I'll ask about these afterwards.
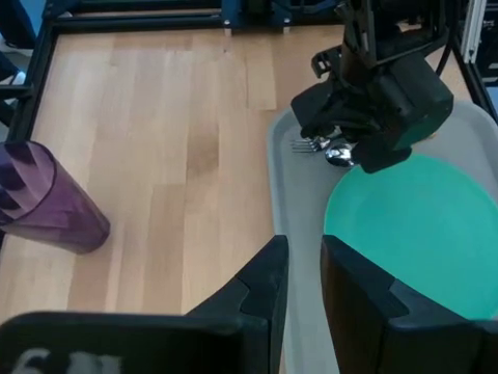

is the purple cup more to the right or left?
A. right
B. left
B
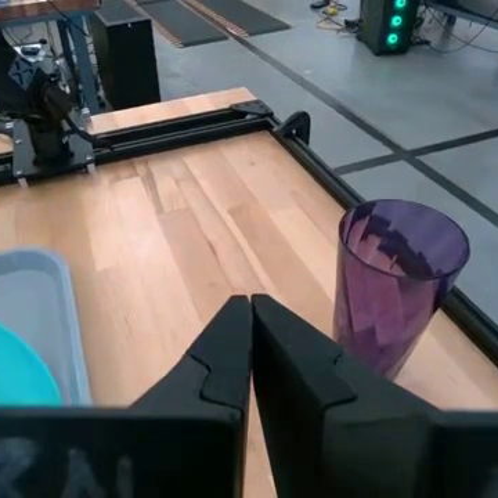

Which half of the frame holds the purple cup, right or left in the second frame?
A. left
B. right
B
